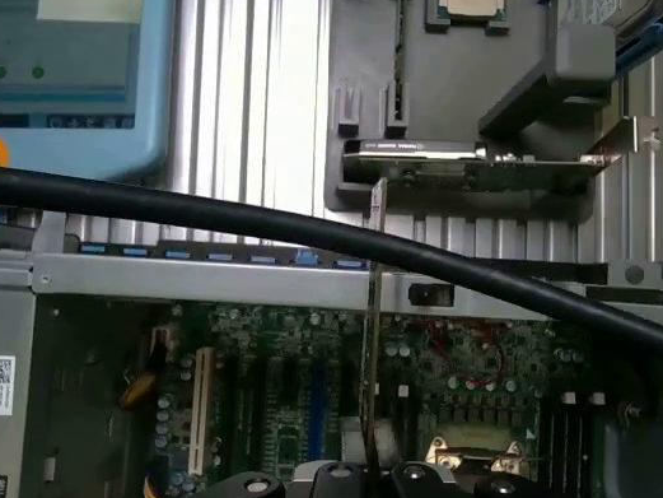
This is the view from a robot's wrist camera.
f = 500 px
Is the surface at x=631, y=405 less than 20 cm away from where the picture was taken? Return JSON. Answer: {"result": false}
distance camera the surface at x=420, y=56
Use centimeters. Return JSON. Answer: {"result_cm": 38.7}
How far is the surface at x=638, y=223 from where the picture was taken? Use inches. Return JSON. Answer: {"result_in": 15.4}
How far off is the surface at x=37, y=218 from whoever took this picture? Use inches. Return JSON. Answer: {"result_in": 15.2}
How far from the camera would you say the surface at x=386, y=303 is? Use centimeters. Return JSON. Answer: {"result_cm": 21.6}
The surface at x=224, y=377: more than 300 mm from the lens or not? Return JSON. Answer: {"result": true}
